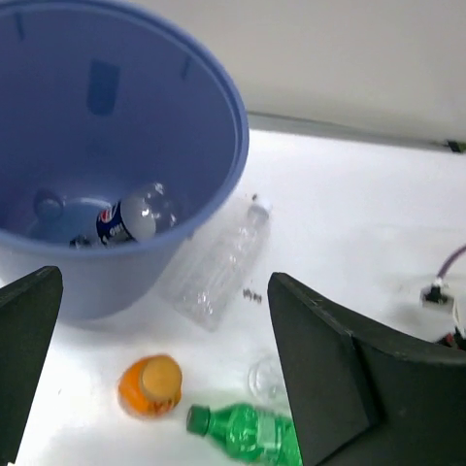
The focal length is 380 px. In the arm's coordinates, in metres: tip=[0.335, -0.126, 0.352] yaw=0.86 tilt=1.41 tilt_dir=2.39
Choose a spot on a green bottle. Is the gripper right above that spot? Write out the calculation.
Green bottle: at (252, 434)
Where the gripper would land: (100, 393)
Gap right in the image ≈ 0.159 m
Gap up in the image ≈ -0.042 m
Image right, in the arm's axes = (cos(yaw), sin(yaw)) = (cos(0.86), sin(0.86)) = (0.652, 0.758)
Image up, in the arm's axes = (-sin(yaw), cos(yaw)) = (-0.758, 0.652)
Move = gap right * image right + gap up * image up = 0.159 * (0.652, 0.758) + (-0.042) * (-0.758, 0.652) = (0.136, 0.093) m
Target = tip + move = (0.335, -0.126) + (0.136, 0.093) = (0.471, -0.033) m
Distance to move = sqrt(0.136^2 + 0.093^2) = 0.165 m
Lined up (within 0.02 m)? 0.165 >= 0.02, so no
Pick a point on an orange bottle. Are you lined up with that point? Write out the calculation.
Orange bottle: at (149, 387)
Where the gripper would land: (100, 393)
Gap right in the image ≈ 0.036 m
Gap up in the image ≈ -0.008 m
Image right, in the arm's axes = (cos(yaw), sin(yaw)) = (cos(0.86), sin(0.86)) = (0.652, 0.758)
Image up, in the arm's axes = (-sin(yaw), cos(yaw)) = (-0.758, 0.652)
Move = gap right * image right + gap up * image up = 0.036 * (0.652, 0.758) + (-0.008) * (-0.758, 0.652) = (0.030, 0.022) m
Target = tip + move = (0.335, -0.126) + (0.030, 0.022) = (0.365, -0.104) m
Distance to move = sqrt(0.030^2 + 0.022^2) = 0.037 m
Lined up (within 0.02 m)? 0.037 >= 0.02, so no
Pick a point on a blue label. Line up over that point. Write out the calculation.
Blue label: at (113, 230)
Where the gripper would land: (100, 393)
Gap right in the image ≈ -0.011 m (measured in the arm's xy plane; from this camera angle, the point appears right of the landing spot)
Gap up in the image ≈ 0.154 m
Image right, in the arm's axes = (cos(yaw), sin(yaw)) = (cos(0.86), sin(0.86)) = (0.652, 0.758)
Image up, in the arm's axes = (-sin(yaw), cos(yaw)) = (-0.758, 0.652)
Move = gap right * image right + gap up * image up = -0.011 * (0.652, 0.758) + 0.154 * (-0.758, 0.652) = (-0.124, 0.092) m
Target = tip + move = (0.335, -0.126) + (-0.124, 0.092) = (0.211, -0.034) m
Distance to move = sqrt((-0.124)^2 + 0.092^2) = 0.154 m
Lined up already (within 0.02 m)? 0.154 >= 0.02, so no
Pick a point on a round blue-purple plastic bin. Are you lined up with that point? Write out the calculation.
Round blue-purple plastic bin: at (37, 109)
Where the gripper would land: (100, 393)
Gap right in the image ≈ -0.104 m
Gap up in the image ≈ 0.245 m
Image right, in the arm's axes = (cos(yaw), sin(yaw)) = (cos(0.86), sin(0.86)) = (0.652, 0.758)
Image up, in the arm's axes = (-sin(yaw), cos(yaw)) = (-0.758, 0.652)
Move = gap right * image right + gap up * image up = -0.104 * (0.652, 0.758) + 0.245 * (-0.758, 0.652) = (-0.254, 0.081) m
Target = tip + move = (0.335, -0.126) + (-0.254, 0.081) = (0.081, -0.045) m
Distance to move = sqrt((-0.254)^2 + 0.081^2) = 0.267 m
Lined up (within 0.02 m)? 0.267 >= 0.02, so no
